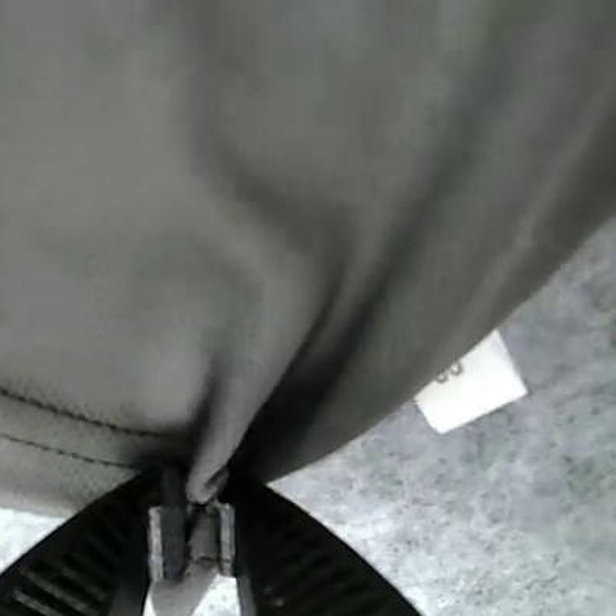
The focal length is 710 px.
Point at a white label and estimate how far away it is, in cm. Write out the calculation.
Position in the image: (473, 382)
Endpoints: (420, 408), (512, 362)
Apparent span = √((512 − 420)² + (408 − 362)²) = 103 px
True span ≈ 1.6 cm
Depth = focal length × true span / apparent span = 710 × 1.6 / 103 = 11.0 cm
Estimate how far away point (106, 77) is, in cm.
8.9
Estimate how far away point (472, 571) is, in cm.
14.7
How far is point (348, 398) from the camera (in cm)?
11.6
